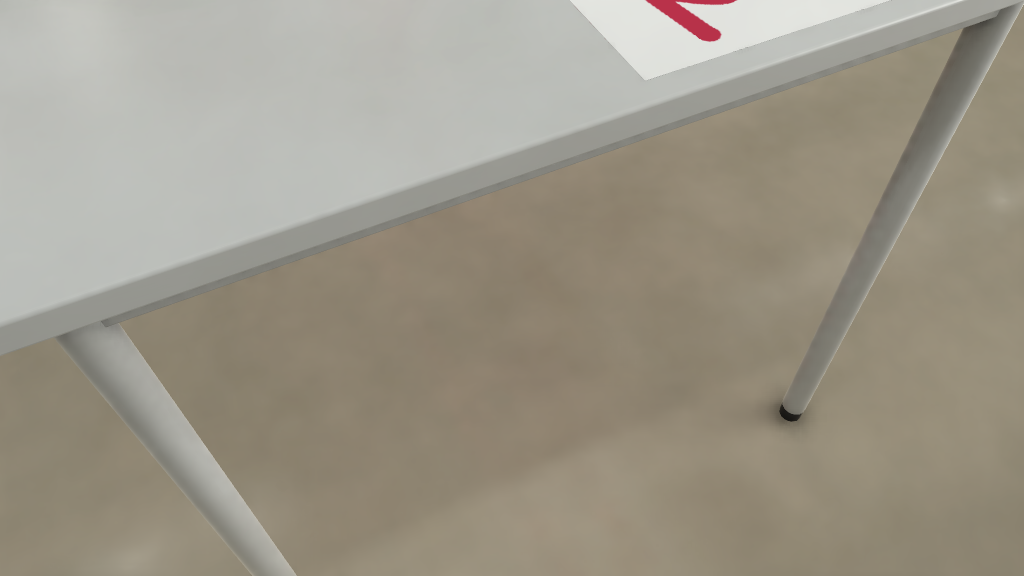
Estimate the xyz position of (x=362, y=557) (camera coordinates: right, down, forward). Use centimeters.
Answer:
(-19.0, 34.3, 100.8)

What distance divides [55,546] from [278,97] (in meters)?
0.841

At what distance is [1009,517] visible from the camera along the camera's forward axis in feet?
3.353

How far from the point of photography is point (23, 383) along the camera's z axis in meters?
1.181

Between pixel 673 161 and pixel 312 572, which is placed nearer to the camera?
pixel 312 572

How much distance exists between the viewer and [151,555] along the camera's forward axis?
1.016m

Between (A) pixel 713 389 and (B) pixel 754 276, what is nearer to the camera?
(A) pixel 713 389

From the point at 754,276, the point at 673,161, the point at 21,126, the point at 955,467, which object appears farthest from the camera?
the point at 673,161

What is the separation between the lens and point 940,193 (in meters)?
1.382

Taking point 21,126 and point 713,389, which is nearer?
point 21,126

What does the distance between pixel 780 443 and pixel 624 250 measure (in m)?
0.400

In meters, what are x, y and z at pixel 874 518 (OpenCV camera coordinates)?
(0.469, 0.298, 1.025)

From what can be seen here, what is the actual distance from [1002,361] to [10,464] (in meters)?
1.427

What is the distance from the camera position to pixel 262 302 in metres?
1.266

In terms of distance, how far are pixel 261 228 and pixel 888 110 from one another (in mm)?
1435

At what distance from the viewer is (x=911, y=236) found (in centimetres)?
132.2

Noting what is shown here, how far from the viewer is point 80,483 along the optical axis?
107.9 centimetres

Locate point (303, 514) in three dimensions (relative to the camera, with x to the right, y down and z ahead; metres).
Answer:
(-0.275, 0.299, 1.045)

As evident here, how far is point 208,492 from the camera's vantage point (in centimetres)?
59.9

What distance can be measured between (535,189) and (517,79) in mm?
931

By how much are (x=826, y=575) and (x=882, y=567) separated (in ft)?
0.237

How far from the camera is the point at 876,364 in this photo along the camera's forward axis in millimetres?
1169

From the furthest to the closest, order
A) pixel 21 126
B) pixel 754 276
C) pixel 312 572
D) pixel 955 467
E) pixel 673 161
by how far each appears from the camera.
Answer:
pixel 673 161
pixel 754 276
pixel 955 467
pixel 312 572
pixel 21 126
